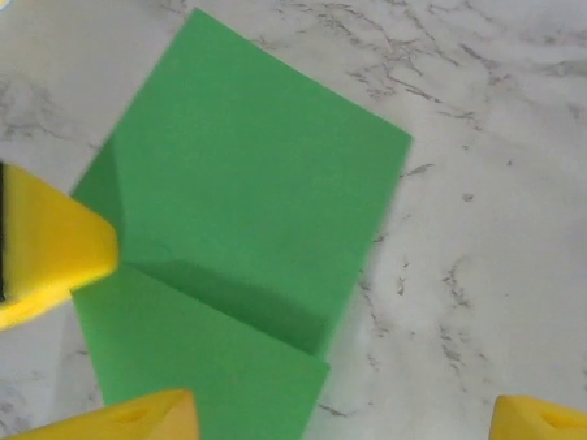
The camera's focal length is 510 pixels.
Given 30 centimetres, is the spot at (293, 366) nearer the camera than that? Yes
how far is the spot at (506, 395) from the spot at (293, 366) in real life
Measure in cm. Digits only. 7.1
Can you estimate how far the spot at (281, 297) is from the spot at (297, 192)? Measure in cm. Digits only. 3.9
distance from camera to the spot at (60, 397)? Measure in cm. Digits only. 21.9
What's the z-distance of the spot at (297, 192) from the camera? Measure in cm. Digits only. 18.7
